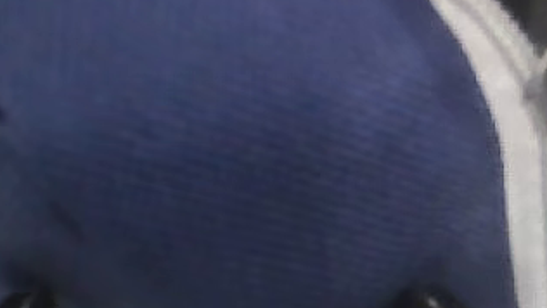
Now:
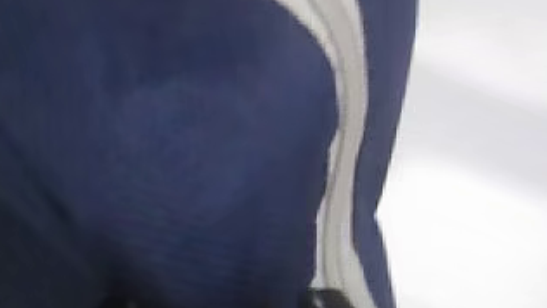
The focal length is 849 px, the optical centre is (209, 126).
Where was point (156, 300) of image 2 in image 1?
moved
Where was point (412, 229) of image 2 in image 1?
out of view
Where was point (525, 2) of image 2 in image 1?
out of view
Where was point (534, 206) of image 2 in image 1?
out of view
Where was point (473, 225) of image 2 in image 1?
out of view
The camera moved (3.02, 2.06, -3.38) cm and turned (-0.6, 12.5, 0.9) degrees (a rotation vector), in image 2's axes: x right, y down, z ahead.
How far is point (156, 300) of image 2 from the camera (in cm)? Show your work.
Match in image 1: it moved, so can't triangulate
Depth: about 10.9 cm
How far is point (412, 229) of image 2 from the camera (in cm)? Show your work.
Match in image 1: out of view, so can't triangulate
Depth: about 36.4 cm
